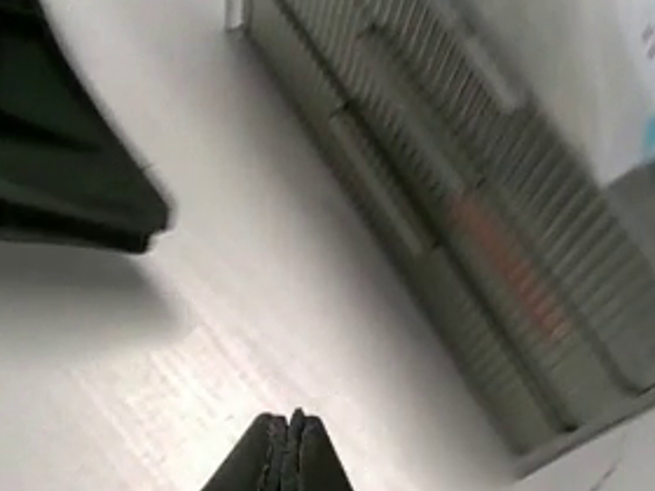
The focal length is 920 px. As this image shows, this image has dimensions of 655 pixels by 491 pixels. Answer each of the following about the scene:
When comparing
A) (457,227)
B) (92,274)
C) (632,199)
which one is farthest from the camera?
(92,274)

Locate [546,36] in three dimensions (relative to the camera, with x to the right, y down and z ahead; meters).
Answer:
(0.062, -0.059, 0.267)

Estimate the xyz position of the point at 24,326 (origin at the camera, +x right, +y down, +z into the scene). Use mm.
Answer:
(-125, 34, 377)

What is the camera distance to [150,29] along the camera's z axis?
1.459 feet

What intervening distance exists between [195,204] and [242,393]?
0.089m

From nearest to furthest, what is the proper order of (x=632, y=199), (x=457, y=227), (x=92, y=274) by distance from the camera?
(x=632, y=199) → (x=457, y=227) → (x=92, y=274)

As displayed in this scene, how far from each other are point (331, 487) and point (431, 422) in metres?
0.281

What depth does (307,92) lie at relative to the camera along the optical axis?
41.6cm

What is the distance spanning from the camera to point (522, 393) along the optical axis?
35.7cm

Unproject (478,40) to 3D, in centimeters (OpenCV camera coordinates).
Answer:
(4.3, -5.8, 26.9)

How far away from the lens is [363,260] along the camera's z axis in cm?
41.0

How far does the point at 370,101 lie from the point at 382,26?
0.139 ft

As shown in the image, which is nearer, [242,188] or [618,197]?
[618,197]

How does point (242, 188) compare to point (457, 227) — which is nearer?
point (457, 227)

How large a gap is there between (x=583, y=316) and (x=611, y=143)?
0.209 ft

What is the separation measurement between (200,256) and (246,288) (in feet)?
0.082

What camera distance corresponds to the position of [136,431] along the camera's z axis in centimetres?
36.5

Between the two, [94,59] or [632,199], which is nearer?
[632,199]

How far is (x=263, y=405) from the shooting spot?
37.6 cm

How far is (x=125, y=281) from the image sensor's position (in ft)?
1.282

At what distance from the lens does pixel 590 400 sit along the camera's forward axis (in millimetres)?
311

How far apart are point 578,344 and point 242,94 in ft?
0.686

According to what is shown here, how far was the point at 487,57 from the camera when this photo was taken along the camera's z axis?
0.267 meters
